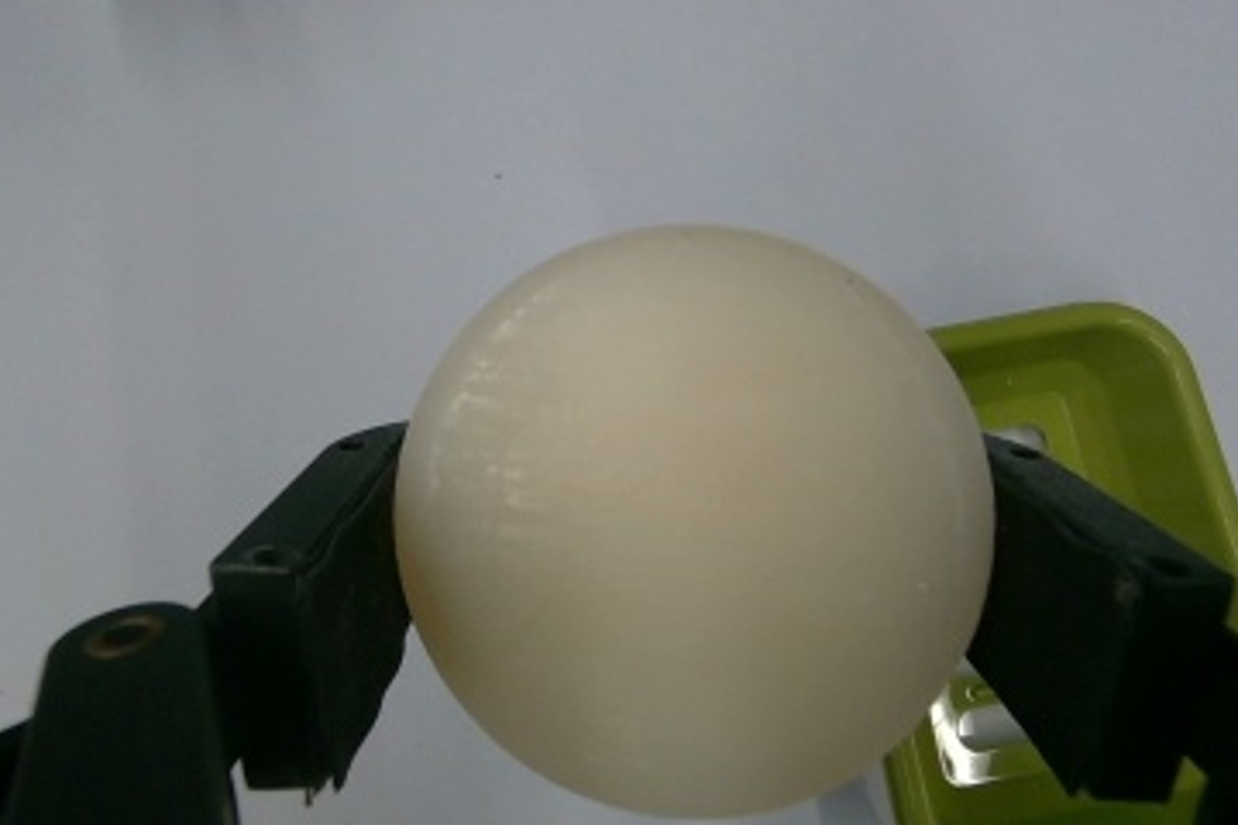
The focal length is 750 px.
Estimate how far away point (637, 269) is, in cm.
7.6
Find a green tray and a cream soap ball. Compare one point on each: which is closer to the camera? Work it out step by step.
Green tray: pixel (1074, 372), depth ≈ 19.6 cm
Cream soap ball: pixel (696, 489), depth ≈ 7.1 cm
Comparison: 7.1 < 19.6
Answer: cream soap ball
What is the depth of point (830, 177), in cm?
22.7
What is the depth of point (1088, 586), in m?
0.07
